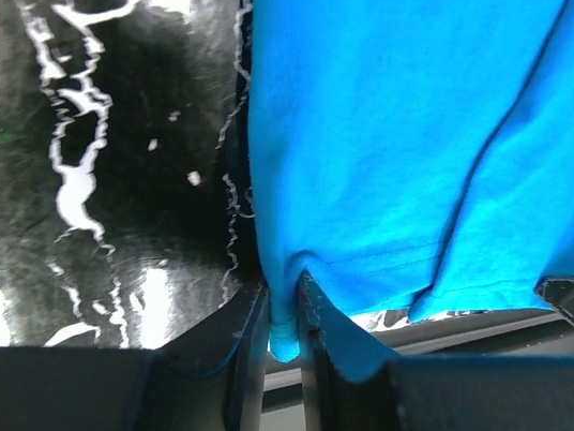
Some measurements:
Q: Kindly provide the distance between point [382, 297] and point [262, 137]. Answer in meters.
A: 0.089 meters
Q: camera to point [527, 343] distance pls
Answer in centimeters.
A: 28.3 centimeters
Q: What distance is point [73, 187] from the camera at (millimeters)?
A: 106 millimeters
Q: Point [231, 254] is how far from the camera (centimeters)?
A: 13.8 centimeters
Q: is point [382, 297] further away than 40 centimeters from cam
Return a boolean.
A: false
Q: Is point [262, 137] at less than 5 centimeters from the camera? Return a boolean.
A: false
